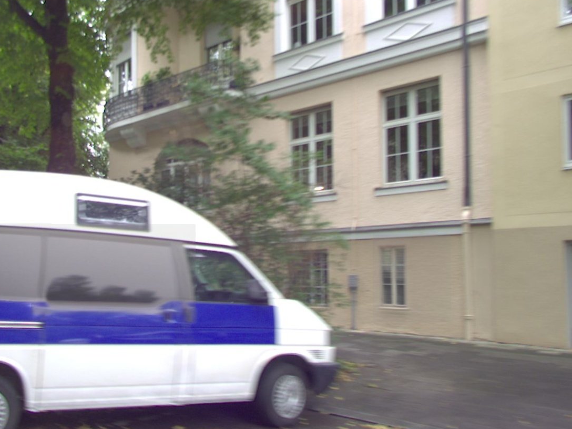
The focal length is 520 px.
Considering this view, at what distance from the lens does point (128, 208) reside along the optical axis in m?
5.83

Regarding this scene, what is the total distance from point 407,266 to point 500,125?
3504mm

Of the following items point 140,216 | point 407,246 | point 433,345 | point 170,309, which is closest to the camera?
point 170,309

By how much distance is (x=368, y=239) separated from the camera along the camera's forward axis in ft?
43.8

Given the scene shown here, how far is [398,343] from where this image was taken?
11.1m

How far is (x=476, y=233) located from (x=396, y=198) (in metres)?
1.95

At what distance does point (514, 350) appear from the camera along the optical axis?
1098 centimetres

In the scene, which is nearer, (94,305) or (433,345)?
(94,305)

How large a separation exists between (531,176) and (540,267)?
1769mm

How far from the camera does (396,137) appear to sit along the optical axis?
13473 millimetres

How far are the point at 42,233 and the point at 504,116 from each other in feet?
33.9

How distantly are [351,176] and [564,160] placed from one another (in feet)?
14.6

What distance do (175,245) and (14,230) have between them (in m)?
1.48

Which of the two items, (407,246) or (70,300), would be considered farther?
(407,246)

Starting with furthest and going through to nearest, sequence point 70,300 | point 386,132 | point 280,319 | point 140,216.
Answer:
point 386,132, point 140,216, point 280,319, point 70,300

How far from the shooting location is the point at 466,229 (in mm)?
12072

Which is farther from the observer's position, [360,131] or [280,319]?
[360,131]

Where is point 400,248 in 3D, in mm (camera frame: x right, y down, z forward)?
(2661, 816, 13175)

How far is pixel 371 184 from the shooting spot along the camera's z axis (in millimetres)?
13519

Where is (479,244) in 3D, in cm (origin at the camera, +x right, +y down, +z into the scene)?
(401, 64, 1201)

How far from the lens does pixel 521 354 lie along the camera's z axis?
9979mm

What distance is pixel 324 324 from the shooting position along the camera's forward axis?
18.5 ft

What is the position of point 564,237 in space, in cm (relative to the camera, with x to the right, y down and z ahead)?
(528, 46, 1124)
